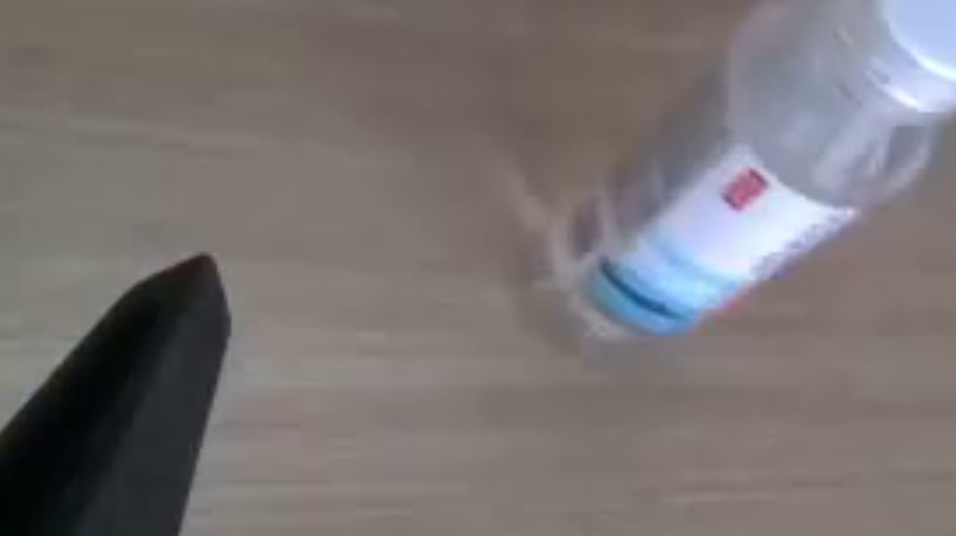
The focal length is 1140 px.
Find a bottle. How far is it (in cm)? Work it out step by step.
Pixel: (796, 138)
Edges: (725, 59), (838, 228)
Span in the image = √((838 − 725)² + (228 − 59)²) = 203 px
True span ≈ 5.1 cm
Depth = focal length × true span / span in the image = 1140 × 5.1 / 203 = 28.6 cm
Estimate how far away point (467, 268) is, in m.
0.410
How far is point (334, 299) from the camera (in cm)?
38.6
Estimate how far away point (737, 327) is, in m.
0.449
